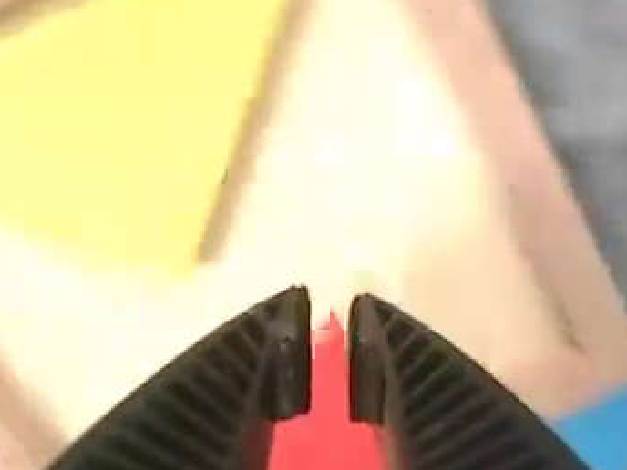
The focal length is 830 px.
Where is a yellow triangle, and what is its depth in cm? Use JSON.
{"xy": [92, 130], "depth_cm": 13.6}
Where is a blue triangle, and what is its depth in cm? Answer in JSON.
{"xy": [622, 421], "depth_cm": 16.4}
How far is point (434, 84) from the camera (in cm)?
14.3
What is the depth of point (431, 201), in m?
0.152
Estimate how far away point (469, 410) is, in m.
0.100
